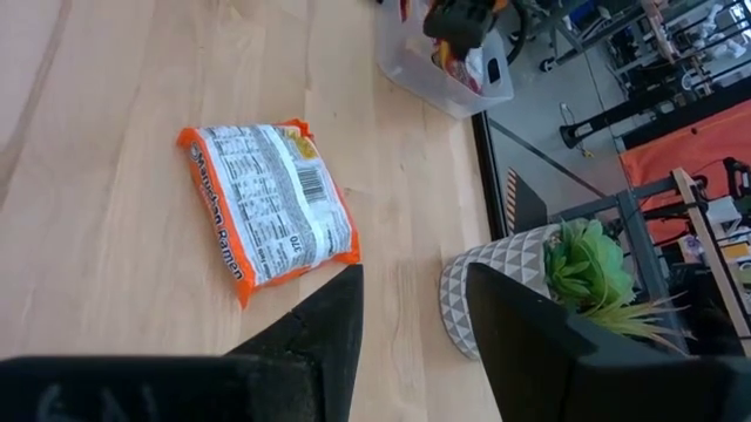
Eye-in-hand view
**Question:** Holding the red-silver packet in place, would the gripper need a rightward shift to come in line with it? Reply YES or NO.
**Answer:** NO

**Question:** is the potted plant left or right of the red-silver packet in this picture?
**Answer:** right

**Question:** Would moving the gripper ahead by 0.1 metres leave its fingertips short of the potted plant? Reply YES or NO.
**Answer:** YES

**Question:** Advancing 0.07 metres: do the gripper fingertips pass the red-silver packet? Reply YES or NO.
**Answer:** NO

